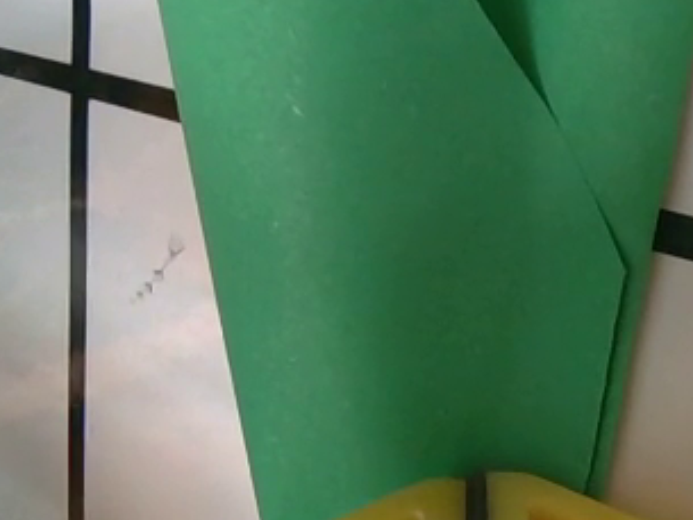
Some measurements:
What's the range from the camera to the point at (525, 414) (m)? Answer in a sentence.
That's 0.089 meters.
Work out whether the point at (253, 1) or the point at (51, 389) is the more distant one. Answer in a sentence.
The point at (51, 389) is more distant.
I need to know which is nearer the camera, the point at (94, 273) or the point at (464, 489). Answer in a sentence.
That would be the point at (464, 489).
